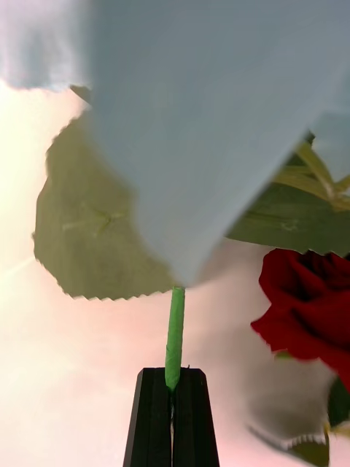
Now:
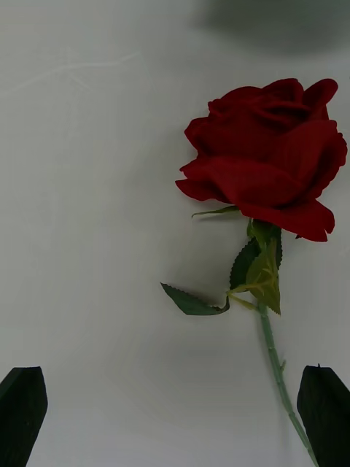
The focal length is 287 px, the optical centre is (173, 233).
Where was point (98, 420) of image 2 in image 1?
out of view
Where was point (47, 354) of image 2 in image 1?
out of view
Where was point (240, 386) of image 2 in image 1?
out of view
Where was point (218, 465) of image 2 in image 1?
out of view
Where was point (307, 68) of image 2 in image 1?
out of view
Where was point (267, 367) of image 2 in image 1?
out of view
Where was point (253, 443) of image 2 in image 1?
out of view
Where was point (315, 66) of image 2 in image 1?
out of view
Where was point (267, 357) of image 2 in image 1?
out of view
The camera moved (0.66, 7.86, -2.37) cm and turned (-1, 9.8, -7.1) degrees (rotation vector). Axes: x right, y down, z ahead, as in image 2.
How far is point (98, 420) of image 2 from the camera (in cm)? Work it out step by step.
Match in image 1: out of view, so can't triangulate
Depth by eye ≈ 23.3 cm
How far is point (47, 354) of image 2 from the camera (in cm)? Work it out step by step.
Match in image 1: out of view, so can't triangulate
Depth by eye ≈ 21.4 cm
